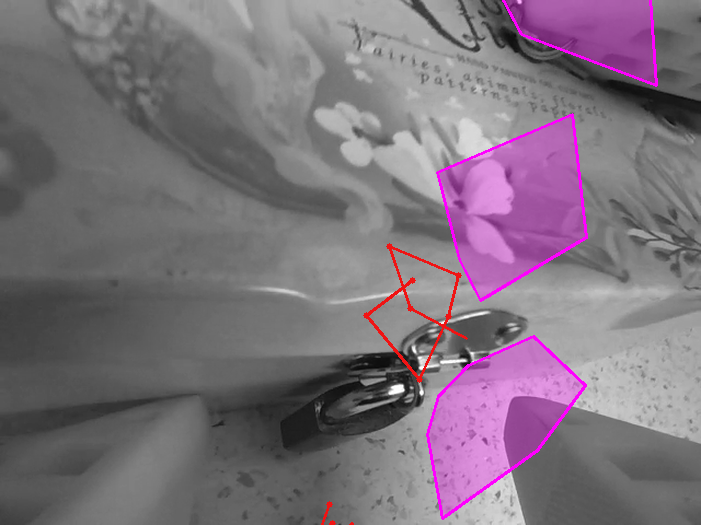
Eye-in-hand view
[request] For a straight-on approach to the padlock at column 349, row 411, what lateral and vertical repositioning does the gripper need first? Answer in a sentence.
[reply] To face the padlock at column 349, row 411 head-on, the hand should translate 0.002 meters to the left and 0.005 meters up.
